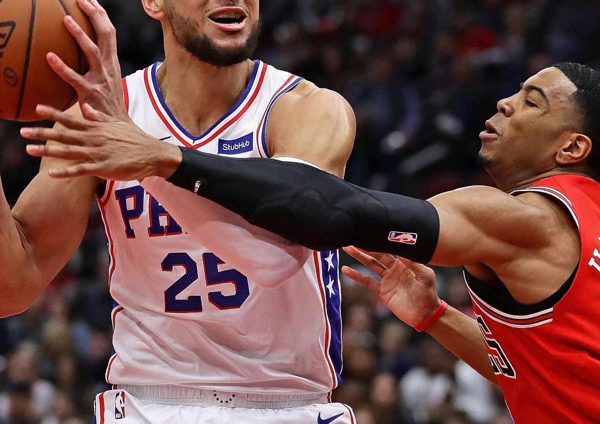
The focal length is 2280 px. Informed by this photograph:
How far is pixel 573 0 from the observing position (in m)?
28.2

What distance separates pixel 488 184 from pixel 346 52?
6964 millimetres

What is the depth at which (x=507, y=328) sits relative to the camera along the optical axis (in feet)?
24.6

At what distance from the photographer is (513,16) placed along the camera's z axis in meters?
26.9

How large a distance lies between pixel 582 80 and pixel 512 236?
0.94 m

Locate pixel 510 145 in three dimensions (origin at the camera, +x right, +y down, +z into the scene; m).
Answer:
(0.74, -0.23, 7.95)

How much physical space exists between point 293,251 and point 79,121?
3.26 ft

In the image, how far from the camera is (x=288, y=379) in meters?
7.84

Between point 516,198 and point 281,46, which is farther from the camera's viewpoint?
point 281,46

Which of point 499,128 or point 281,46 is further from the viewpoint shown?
point 281,46

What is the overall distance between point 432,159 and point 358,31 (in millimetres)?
7755

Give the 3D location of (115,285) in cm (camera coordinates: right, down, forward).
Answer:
(-66, 26, 811)

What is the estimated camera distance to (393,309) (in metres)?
8.81

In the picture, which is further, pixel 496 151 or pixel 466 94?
pixel 466 94

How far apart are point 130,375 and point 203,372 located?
31cm

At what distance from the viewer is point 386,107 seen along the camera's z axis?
2529 cm

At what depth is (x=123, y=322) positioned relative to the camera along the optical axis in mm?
8056

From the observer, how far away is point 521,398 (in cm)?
765

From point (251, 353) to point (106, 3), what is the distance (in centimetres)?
2993

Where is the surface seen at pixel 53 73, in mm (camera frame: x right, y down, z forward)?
(-735, -413, 6798)

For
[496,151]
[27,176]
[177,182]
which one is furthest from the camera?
[27,176]

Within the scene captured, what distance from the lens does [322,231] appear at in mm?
6888

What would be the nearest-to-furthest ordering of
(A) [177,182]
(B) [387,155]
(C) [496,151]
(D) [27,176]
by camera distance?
(A) [177,182], (C) [496,151], (B) [387,155], (D) [27,176]
